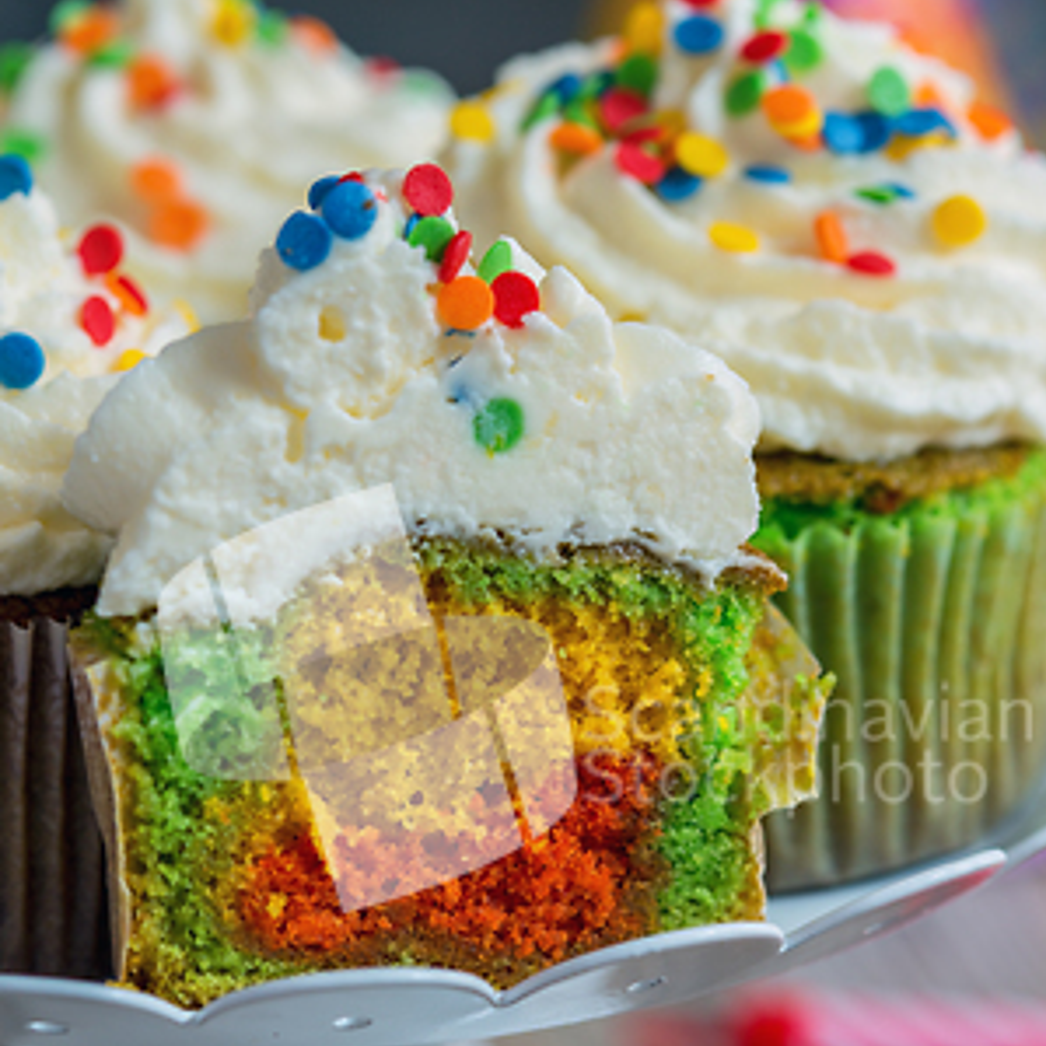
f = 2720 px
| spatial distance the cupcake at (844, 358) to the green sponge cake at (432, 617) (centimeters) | 6.6 |
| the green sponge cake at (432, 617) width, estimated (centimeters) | 7.2 |
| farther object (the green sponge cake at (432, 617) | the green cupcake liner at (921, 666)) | green cupcake liner |
